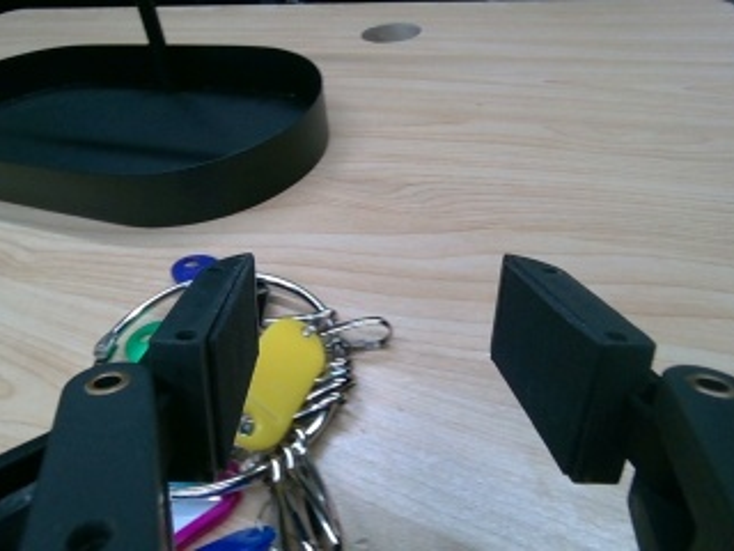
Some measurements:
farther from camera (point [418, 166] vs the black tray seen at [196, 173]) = point [418, 166]
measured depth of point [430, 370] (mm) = 166
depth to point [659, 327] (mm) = 173
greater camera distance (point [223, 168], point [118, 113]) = point [118, 113]
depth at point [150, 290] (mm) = 204
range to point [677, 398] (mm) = 65
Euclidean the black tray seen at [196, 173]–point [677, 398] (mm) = 202
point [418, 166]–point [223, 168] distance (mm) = 99
